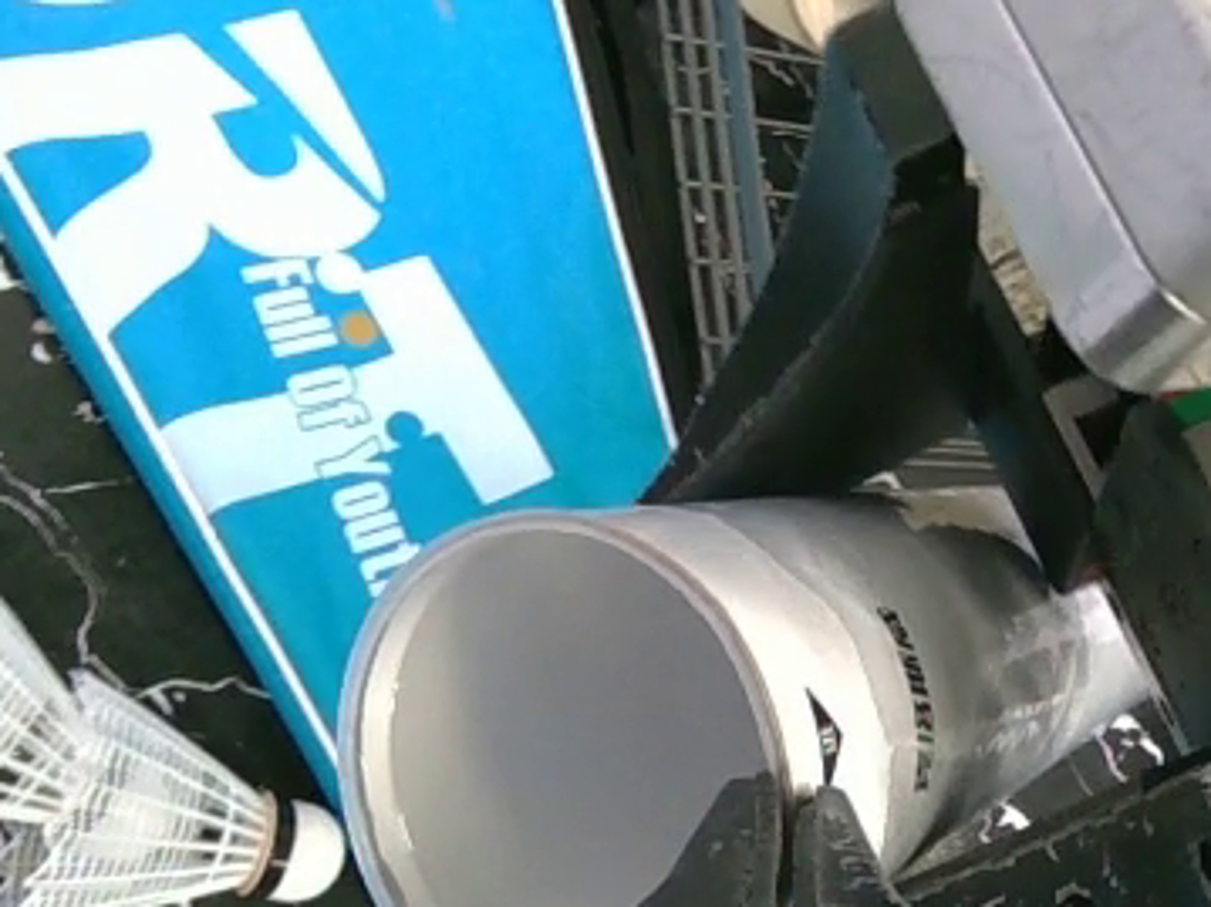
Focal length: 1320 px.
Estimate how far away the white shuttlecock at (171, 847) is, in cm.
32.6
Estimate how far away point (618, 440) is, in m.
0.422
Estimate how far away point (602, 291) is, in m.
0.433
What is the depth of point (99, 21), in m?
0.384
